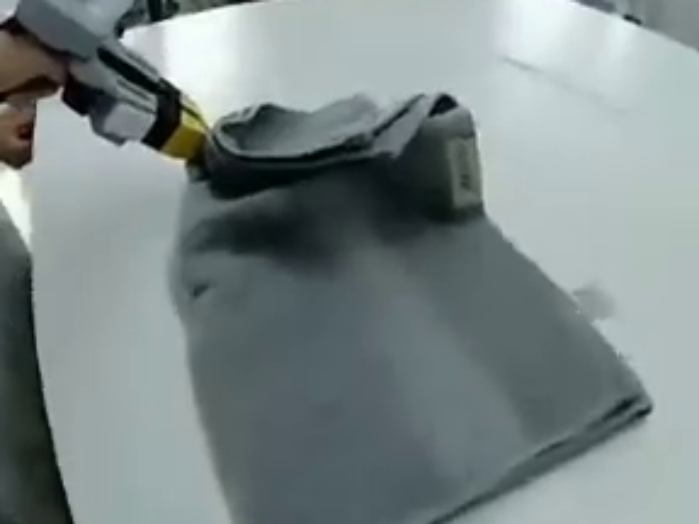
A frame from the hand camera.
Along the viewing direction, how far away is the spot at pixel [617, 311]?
25.9 cm or so.

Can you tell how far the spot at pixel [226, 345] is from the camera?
I'd say 24.7 cm.

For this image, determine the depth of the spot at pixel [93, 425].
It's roughly 21.4 cm from the lens.

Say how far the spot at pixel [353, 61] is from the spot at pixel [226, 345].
Straight line: 45.2 cm.

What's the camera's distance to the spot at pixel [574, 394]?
About 20.8 cm from the camera.

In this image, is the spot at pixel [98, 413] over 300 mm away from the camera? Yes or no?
no

